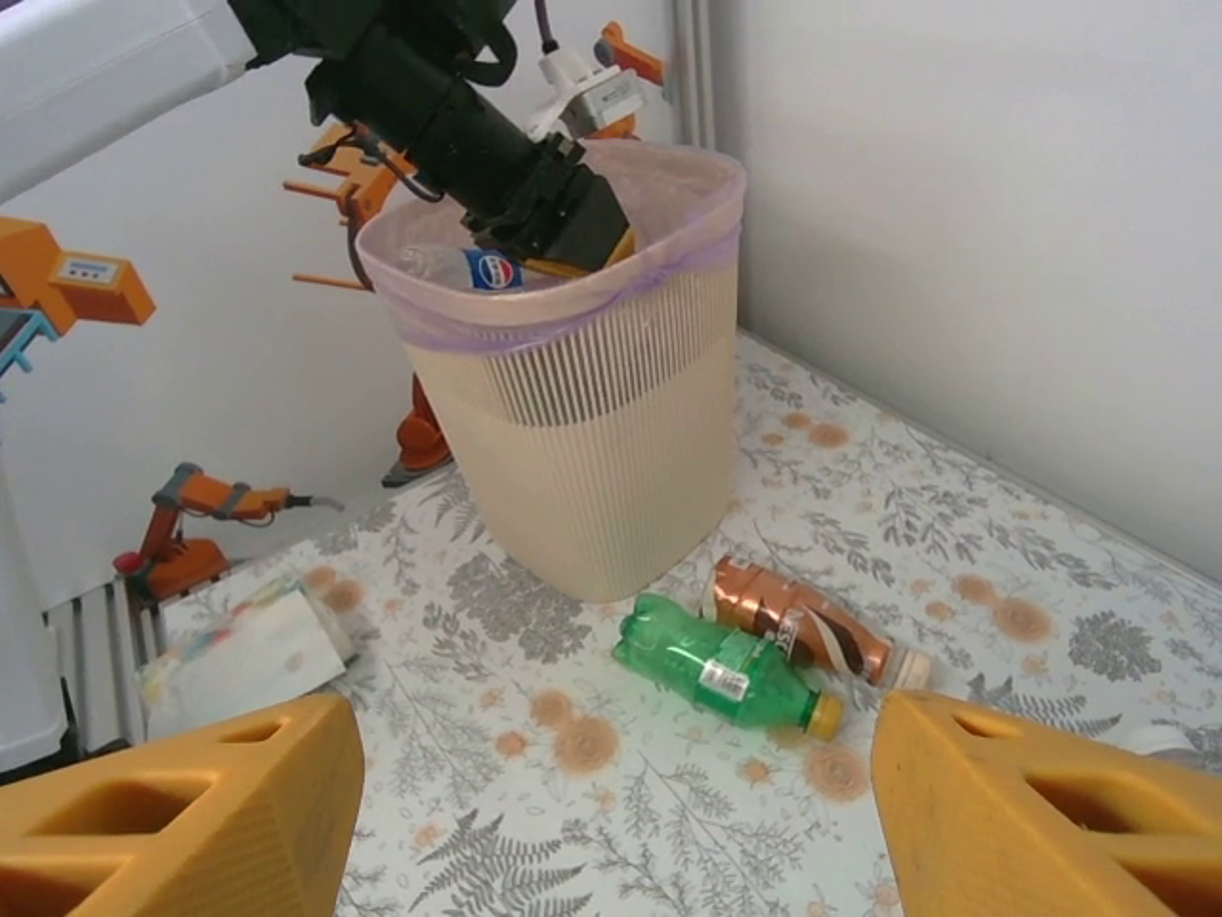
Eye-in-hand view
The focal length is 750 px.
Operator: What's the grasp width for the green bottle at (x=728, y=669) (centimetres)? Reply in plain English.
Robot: The width of the green bottle at (x=728, y=669) is 5.7 cm.
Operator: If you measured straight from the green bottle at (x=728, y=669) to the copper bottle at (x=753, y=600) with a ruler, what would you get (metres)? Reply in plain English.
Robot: The real-world distance between the green bottle at (x=728, y=669) and the copper bottle at (x=753, y=600) is approximately 0.062 m.
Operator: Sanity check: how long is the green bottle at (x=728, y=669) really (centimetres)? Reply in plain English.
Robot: The real-world length of the green bottle at (x=728, y=669) comes to approximately 15.8 cm.
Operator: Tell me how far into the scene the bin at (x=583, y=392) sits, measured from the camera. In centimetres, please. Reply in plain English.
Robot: The bin at (x=583, y=392) appears at a camera distance of 49.5 cm.
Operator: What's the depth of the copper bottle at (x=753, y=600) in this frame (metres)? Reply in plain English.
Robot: The copper bottle at (x=753, y=600) lies at roughly 0.547 m from the camera.
